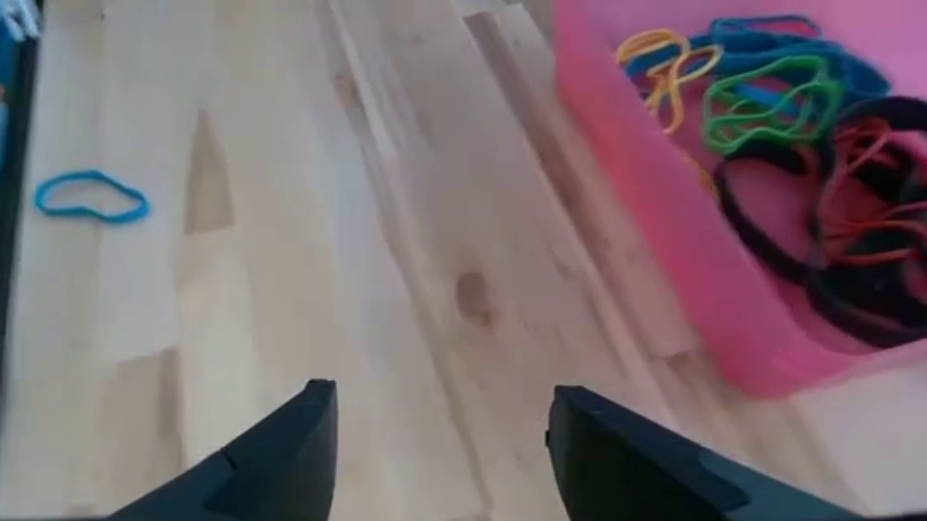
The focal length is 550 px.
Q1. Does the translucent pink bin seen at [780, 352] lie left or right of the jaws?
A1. right

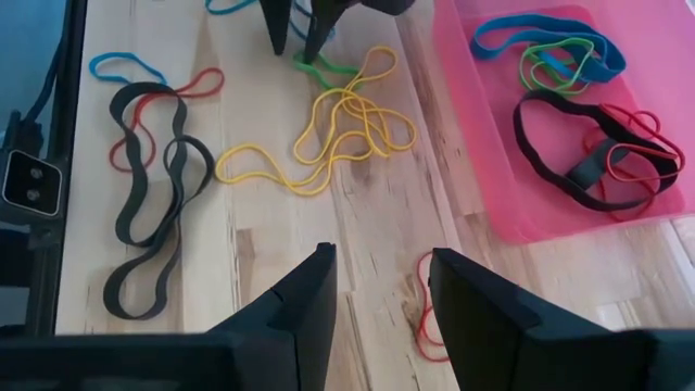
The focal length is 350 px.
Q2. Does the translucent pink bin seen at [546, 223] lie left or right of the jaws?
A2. right

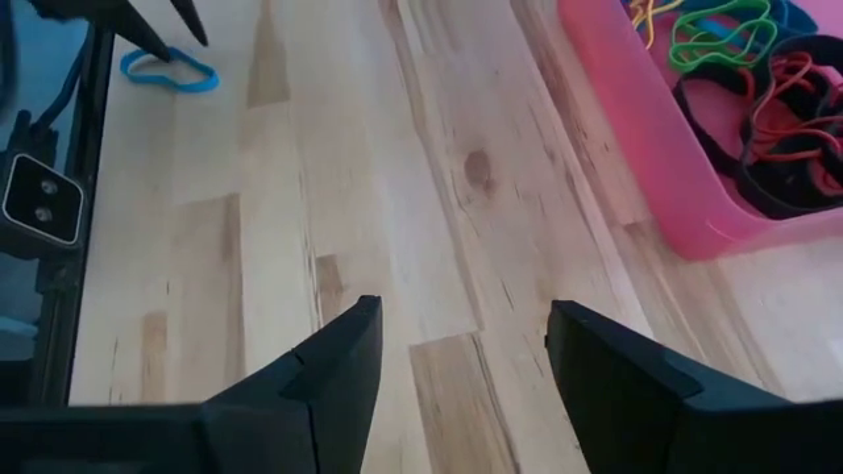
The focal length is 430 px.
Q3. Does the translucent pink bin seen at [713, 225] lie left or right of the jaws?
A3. right

